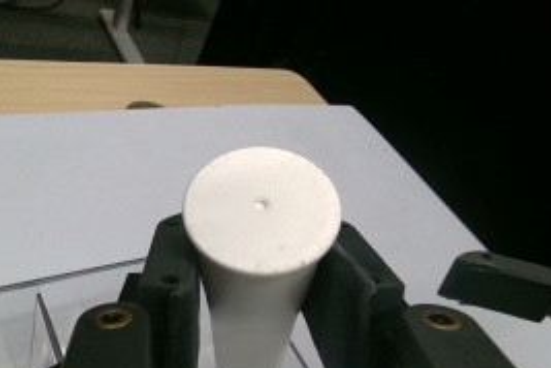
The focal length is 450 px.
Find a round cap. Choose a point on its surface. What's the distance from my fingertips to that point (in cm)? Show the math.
Where the fingertips would meet: at (263, 256), depth ≈ 11.2 cm
Round cap: at (261, 201), depth ≈ 9.6 cm
Forward = object depth - fingertip depth = 9.6 - 11.2 = -1.6 cm
Right of the fingertips ≈ -0.2 cm
Down from the fingertips ≈ -1.2 cm
Total distance = √(forward² + right² + down²) = √((-1.6)² + (-0.2)² + (-1.2)²) = 2.0 cm
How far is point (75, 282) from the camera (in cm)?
14.4
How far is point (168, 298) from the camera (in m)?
0.081
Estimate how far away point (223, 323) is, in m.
0.111
